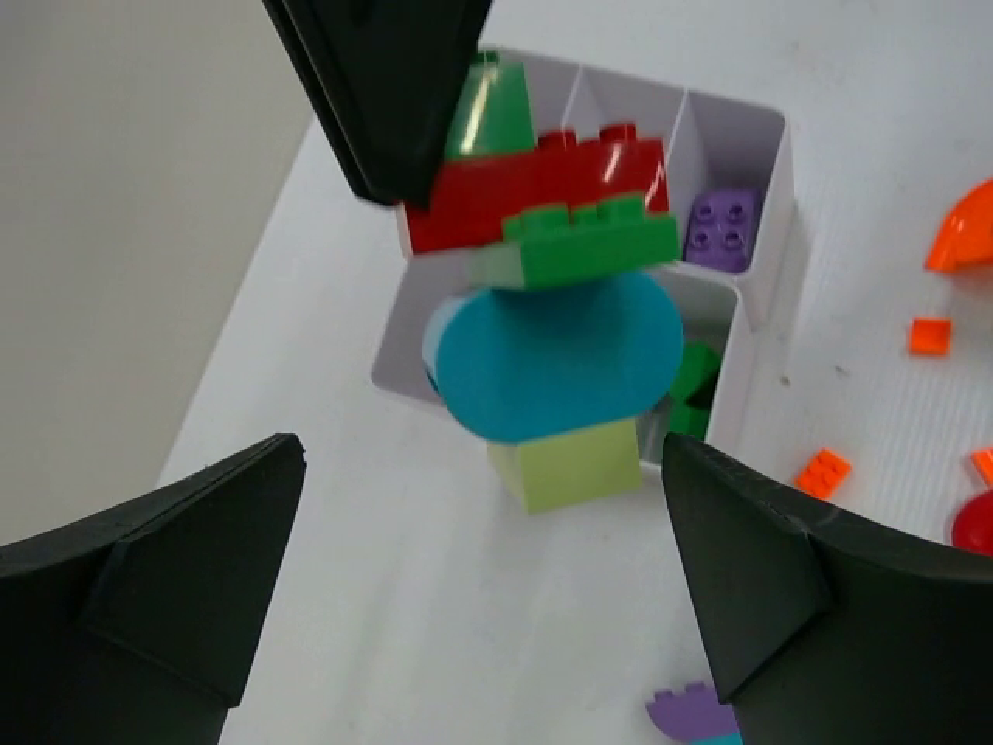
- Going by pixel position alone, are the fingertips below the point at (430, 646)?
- No.
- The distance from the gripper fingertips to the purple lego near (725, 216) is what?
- Approximately 242 mm.
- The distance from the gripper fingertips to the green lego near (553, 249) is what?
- Approximately 57 mm.
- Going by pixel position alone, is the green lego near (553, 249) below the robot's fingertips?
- No.
